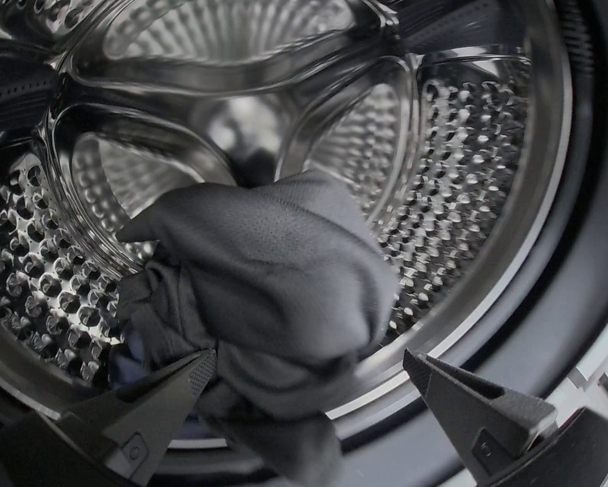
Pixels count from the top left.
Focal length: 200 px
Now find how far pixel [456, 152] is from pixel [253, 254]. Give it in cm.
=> Close to 29.5 cm.
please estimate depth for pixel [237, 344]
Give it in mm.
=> That's 98 mm.
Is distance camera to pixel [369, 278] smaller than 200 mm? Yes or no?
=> Yes
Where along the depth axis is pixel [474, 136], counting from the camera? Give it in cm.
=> 18.7 cm or so.
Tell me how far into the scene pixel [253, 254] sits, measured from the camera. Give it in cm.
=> It's 8.9 cm away.
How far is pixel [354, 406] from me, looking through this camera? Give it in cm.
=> Around 10.8 cm.
